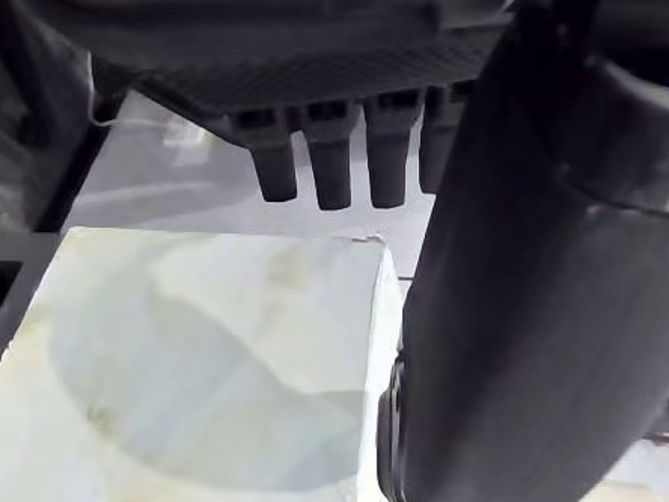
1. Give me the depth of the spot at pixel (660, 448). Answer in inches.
20.5 in.
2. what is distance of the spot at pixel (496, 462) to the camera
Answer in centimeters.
6.2 cm.
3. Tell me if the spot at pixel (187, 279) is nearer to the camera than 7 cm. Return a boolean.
False
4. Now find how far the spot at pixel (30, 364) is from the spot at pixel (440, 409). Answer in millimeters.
162 mm.
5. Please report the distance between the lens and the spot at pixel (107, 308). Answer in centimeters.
17.3 cm.
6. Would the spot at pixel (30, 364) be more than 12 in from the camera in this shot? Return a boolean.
False
